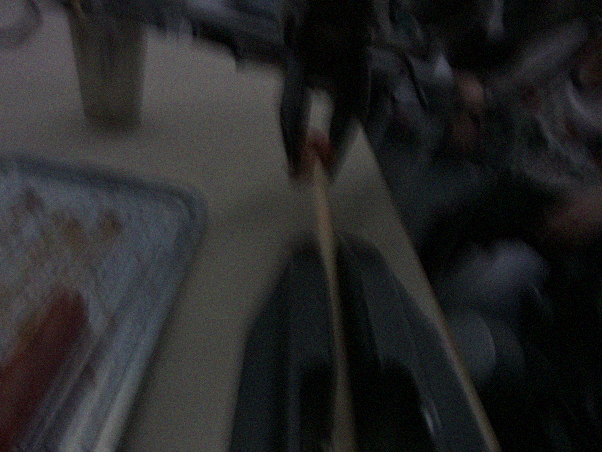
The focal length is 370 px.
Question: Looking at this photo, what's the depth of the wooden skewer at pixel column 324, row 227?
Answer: approximately 4.4 inches

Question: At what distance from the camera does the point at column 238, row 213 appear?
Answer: approximately 10.7 inches

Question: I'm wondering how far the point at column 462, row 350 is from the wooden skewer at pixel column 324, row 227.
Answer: approximately 13.4 inches

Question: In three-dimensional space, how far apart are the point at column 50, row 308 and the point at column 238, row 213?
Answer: approximately 5.4 inches

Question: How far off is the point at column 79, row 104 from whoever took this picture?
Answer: approximately 14.2 inches

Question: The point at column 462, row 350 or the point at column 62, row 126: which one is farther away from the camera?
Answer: the point at column 462, row 350

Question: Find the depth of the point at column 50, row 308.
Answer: approximately 6.4 inches

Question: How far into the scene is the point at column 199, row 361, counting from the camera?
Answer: approximately 6.7 inches

